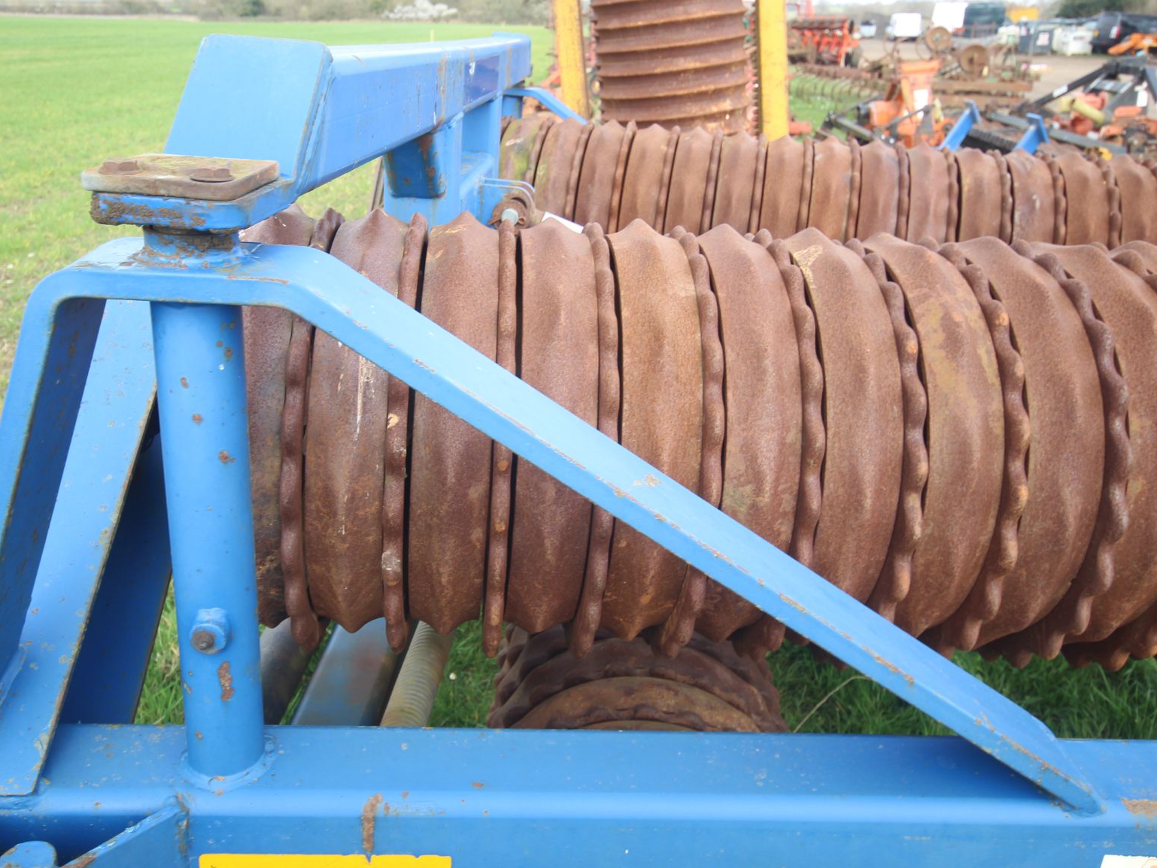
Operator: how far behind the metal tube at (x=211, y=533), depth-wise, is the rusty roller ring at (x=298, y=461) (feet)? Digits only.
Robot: 0.6
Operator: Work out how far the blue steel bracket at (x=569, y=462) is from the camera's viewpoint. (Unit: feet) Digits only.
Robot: 3.8
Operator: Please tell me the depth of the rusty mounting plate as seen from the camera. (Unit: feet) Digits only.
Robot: 3.6
